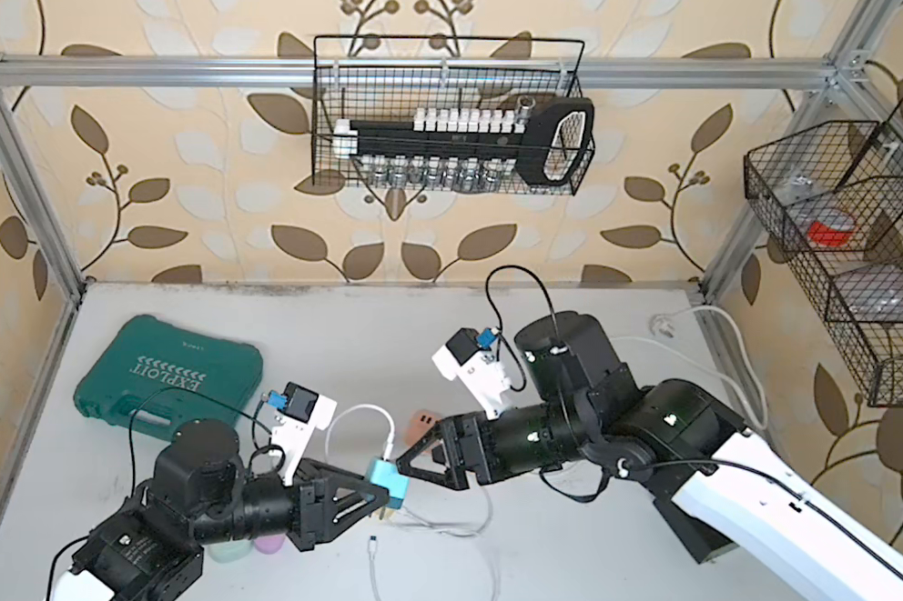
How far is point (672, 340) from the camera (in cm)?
114.3
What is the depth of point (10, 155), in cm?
102.9
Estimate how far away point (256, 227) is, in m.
1.17
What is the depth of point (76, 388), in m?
1.03
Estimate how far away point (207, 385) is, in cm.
103.4
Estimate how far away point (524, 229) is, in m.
1.17
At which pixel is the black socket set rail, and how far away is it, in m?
(389, 155), 0.869 m
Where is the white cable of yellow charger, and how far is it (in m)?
(491, 547), 0.916 m
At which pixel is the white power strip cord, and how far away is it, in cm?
(662, 325), 113.1 cm
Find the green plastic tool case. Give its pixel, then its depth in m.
(152, 377), 1.040 m
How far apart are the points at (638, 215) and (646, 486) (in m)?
0.78
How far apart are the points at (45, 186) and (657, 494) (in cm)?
102.6
